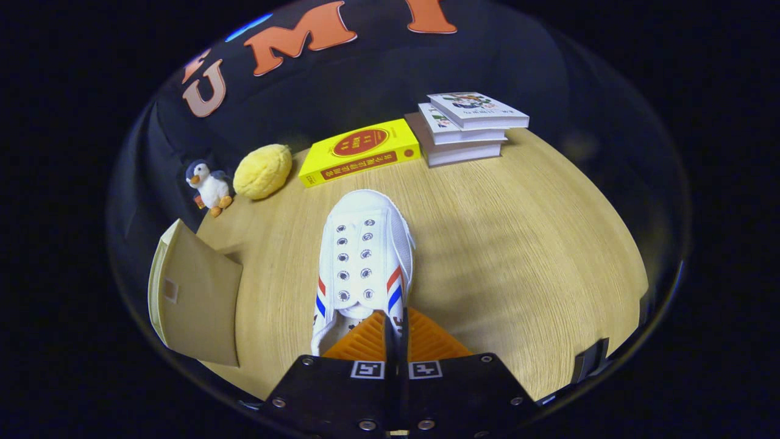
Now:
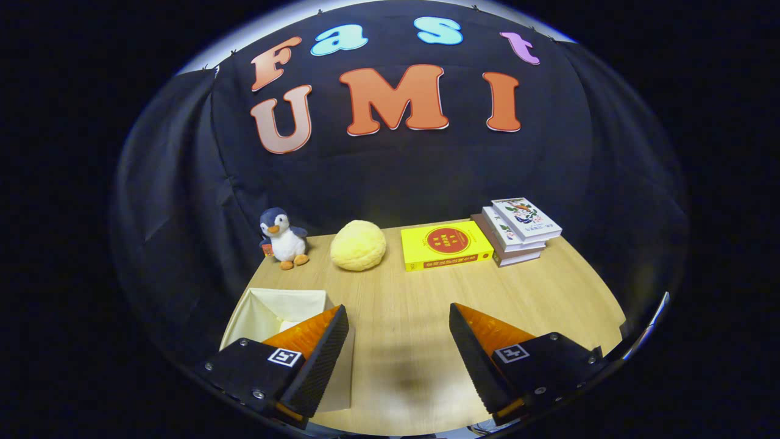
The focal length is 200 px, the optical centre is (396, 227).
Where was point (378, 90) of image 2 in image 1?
[276, 36]
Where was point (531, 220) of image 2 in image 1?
[477, 106]
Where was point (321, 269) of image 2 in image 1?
[239, 206]
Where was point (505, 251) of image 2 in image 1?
[436, 144]
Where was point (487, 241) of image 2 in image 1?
[413, 136]
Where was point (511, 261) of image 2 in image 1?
[449, 158]
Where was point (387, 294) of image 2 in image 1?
[279, 219]
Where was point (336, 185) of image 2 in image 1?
[256, 121]
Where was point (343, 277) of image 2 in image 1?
[251, 208]
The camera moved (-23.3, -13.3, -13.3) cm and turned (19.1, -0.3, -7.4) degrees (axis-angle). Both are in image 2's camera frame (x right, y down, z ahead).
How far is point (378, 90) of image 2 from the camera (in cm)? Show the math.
In image 1: (276, 36)
Lens distortion: too large to triangulate
Depth by eye ≈ 53.9 cm
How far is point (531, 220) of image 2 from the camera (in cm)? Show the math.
In image 1: (477, 106)
Lens distortion: too large to triangulate
Depth by eye ≈ 57.0 cm
